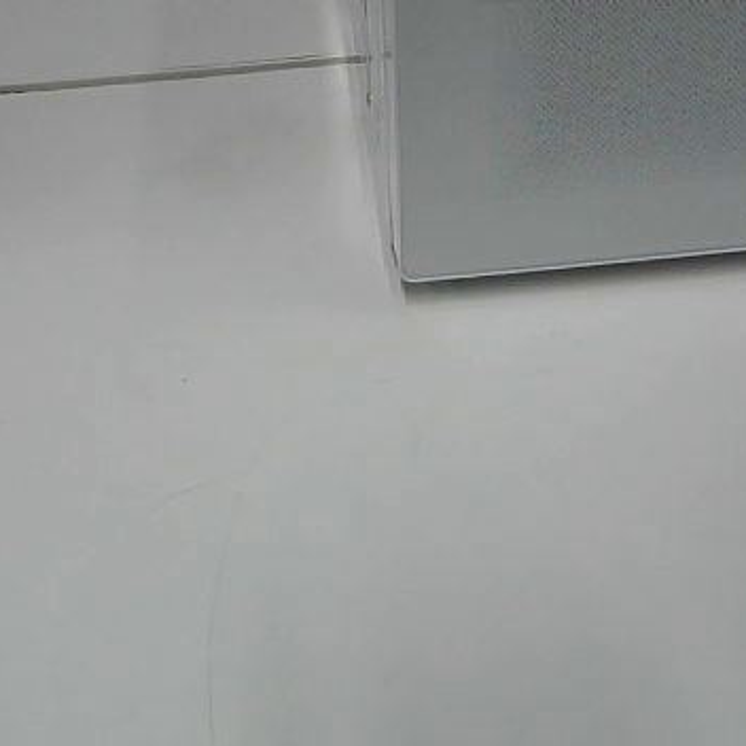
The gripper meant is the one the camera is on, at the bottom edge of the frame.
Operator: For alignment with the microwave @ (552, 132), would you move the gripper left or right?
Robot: Right, as far as I can tell.
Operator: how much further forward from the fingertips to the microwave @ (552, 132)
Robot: 38.8 centimeters forward.
